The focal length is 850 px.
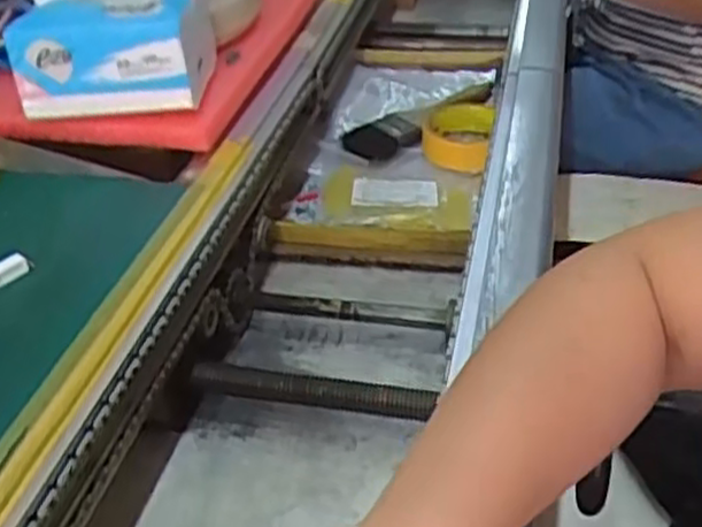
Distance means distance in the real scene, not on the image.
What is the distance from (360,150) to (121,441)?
391mm

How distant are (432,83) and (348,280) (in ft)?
0.903

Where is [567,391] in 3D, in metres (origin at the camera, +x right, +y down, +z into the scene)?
(0.080, 0.048, 0.318)

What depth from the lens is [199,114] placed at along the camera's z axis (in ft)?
2.049

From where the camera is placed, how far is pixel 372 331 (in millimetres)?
627

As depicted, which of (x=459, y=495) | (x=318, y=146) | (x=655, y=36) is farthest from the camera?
(x=655, y=36)

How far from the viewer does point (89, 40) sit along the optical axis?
0.589 metres

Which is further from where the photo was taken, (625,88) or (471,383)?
(625,88)

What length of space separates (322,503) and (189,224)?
0.196m

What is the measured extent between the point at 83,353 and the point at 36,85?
0.824 ft

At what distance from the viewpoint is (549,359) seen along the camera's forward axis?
0.327m

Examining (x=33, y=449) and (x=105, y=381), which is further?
(x=105, y=381)

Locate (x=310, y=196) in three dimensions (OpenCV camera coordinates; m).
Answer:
(-0.035, -0.058, 0.738)

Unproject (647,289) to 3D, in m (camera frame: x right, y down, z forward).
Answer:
(0.120, 0.010, 0.348)

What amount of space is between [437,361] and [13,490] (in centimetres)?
30.0

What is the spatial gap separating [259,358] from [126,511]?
139 millimetres

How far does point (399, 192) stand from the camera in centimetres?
71.9

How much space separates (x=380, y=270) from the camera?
0.681 metres

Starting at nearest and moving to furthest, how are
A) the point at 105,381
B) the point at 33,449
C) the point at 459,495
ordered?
1. the point at 459,495
2. the point at 33,449
3. the point at 105,381

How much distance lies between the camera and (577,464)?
0.333 metres

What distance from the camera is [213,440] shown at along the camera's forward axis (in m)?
0.559

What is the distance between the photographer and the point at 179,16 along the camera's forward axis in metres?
0.590

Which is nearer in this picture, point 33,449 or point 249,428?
point 33,449
